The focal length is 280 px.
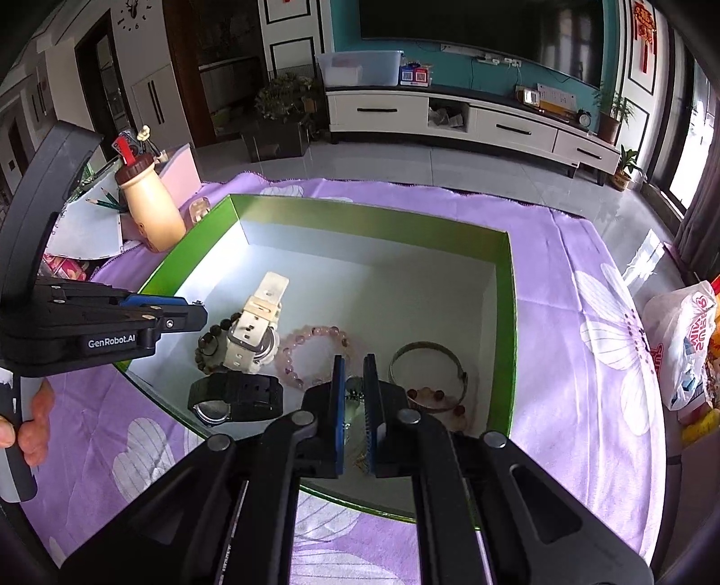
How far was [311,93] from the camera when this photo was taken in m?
1.422

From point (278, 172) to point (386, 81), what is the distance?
844mm

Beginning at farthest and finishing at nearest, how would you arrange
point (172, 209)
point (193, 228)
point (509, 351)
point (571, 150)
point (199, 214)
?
point (571, 150) > point (199, 214) > point (172, 209) > point (193, 228) > point (509, 351)

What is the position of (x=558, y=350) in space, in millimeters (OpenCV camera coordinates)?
(187, 53, 203)

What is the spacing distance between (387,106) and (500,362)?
1.662 m

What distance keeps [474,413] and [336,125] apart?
175.7 cm

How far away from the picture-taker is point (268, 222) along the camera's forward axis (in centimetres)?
27.7

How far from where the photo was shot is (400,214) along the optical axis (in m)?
0.219

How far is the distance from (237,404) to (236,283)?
16.1cm

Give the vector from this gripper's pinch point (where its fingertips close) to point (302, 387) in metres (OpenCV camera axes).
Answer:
(-0.042, 0.036, 0.073)

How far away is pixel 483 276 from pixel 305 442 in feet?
0.716

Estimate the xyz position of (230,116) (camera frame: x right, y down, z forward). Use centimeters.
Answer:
(-140.0, -197.4, 240.3)

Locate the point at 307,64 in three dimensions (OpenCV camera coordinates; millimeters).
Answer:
(-335, -1567, 1399)

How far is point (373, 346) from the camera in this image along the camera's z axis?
0.223 metres

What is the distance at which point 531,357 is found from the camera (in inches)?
8.00

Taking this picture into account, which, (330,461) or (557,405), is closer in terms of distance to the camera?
(330,461)

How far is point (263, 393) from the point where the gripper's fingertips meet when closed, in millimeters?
70

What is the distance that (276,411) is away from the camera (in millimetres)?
167

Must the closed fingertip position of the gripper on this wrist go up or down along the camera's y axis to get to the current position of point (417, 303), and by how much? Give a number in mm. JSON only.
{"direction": "up", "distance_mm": 27}

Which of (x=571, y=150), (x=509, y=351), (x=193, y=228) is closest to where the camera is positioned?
(x=509, y=351)

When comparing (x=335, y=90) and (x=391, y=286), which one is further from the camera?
(x=335, y=90)

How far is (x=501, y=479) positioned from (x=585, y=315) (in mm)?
277

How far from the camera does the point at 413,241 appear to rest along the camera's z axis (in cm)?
23.6

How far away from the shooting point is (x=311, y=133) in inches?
62.80

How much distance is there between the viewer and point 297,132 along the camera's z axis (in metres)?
1.406

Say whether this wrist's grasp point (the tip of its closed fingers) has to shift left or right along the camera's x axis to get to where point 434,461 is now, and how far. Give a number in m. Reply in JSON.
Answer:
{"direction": "right", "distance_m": 0.018}

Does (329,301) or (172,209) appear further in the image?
(172,209)
